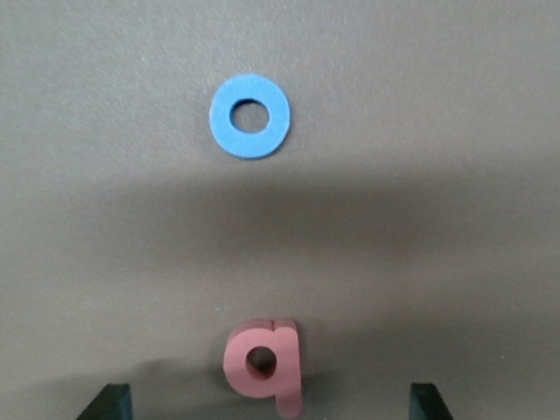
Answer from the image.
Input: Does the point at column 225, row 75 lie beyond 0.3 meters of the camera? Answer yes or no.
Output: No
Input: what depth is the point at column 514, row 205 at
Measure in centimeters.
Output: It's roughly 16.4 centimeters from the lens.
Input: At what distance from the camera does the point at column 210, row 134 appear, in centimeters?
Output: The point at column 210, row 134 sits about 15.9 centimeters away.
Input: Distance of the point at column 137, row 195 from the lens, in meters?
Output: Roughly 0.162 meters from the viewpoint.
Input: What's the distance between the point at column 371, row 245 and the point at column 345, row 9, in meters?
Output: They're about 0.076 meters apart.
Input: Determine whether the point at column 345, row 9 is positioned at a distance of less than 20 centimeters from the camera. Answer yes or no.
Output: Yes
